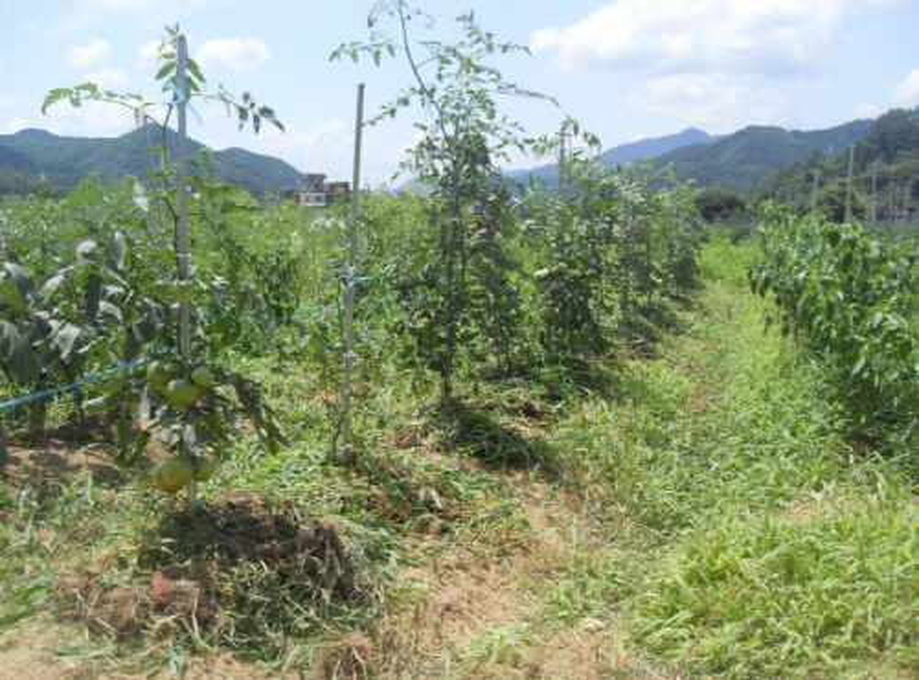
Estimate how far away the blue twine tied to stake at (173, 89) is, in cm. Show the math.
Endpoints: (167, 80), (201, 123)
Physical size ≈ 18.3 cm
Apparent size = √((201 - 167)² + (123 - 80)²) = 55 px
Focal length ≈ 680 px
Depth = focal length · physical size / apparent size = 680 · 18.3 / 55 = 226.3 cm
